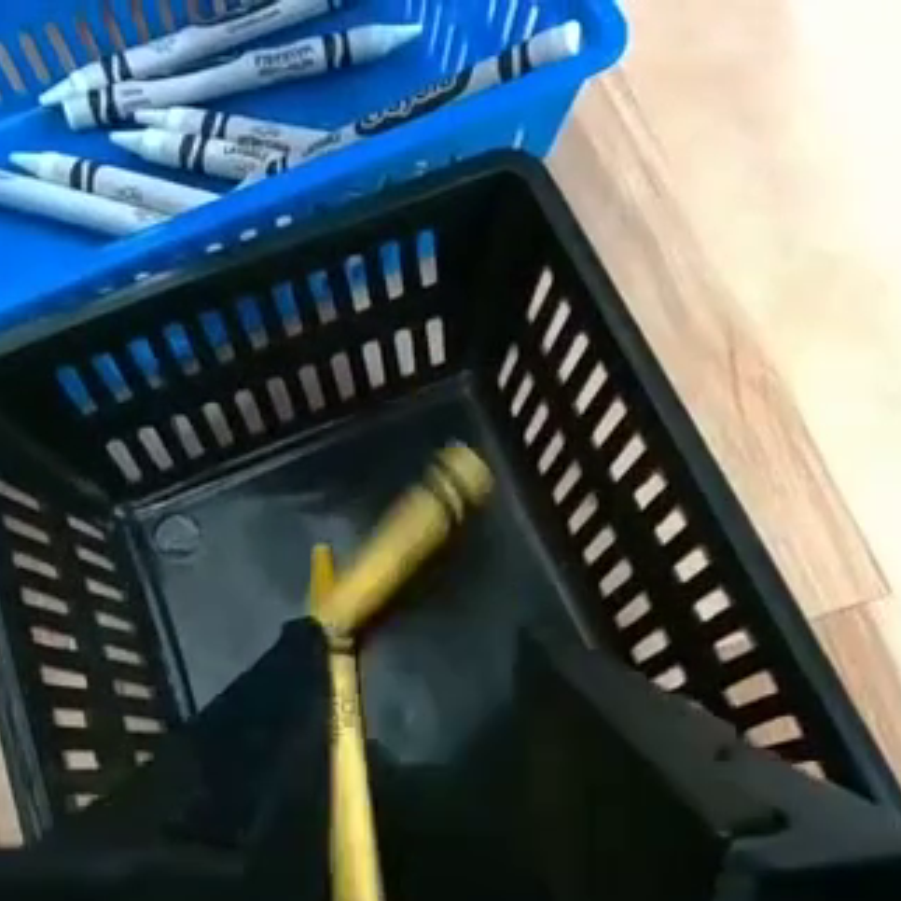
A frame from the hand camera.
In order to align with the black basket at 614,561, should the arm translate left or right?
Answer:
right
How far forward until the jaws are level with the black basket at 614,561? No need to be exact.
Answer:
6 cm
